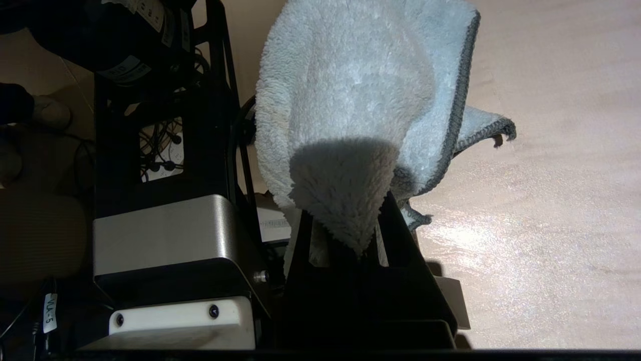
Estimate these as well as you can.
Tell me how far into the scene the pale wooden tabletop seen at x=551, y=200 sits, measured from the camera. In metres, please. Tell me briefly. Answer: The depth is 0.197 m.
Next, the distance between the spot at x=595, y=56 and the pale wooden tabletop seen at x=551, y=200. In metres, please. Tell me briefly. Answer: They're about 0.099 m apart.
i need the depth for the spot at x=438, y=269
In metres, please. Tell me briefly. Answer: Close to 0.207 m.
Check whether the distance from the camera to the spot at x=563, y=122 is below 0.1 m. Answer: No
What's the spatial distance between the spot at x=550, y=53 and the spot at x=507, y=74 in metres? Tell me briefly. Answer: ~0.029 m
